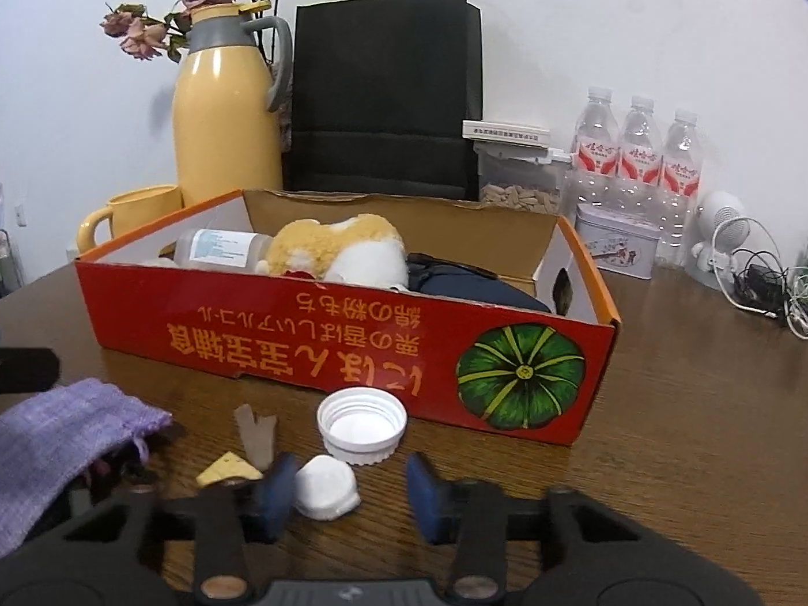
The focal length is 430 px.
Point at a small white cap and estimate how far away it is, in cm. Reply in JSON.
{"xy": [327, 484], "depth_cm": 16.2}
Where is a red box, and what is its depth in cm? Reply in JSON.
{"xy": [471, 364], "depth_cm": 18.6}
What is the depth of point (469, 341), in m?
0.18
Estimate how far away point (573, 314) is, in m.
0.22
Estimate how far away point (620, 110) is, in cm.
42.0
